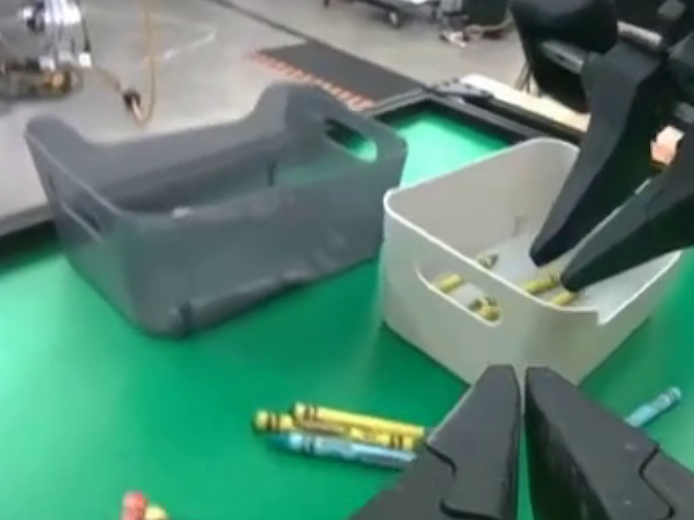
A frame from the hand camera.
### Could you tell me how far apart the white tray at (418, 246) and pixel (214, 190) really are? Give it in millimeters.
214 mm

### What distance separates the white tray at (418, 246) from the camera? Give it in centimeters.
34.0 cm

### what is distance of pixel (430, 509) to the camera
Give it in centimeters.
5.9 cm

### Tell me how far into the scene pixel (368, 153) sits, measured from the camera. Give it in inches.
20.2 in

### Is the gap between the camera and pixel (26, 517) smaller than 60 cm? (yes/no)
yes

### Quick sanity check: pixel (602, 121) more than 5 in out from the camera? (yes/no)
yes

